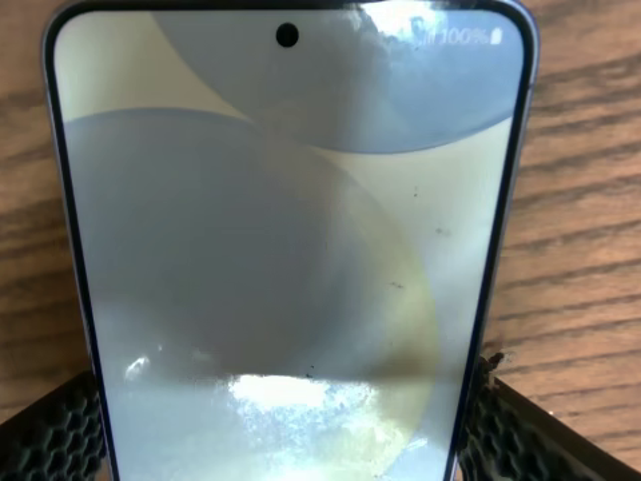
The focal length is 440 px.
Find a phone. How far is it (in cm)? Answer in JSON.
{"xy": [289, 132], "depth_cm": 6.8}
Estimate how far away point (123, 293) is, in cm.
7.9
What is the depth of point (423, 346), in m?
0.08
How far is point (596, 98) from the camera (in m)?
0.07
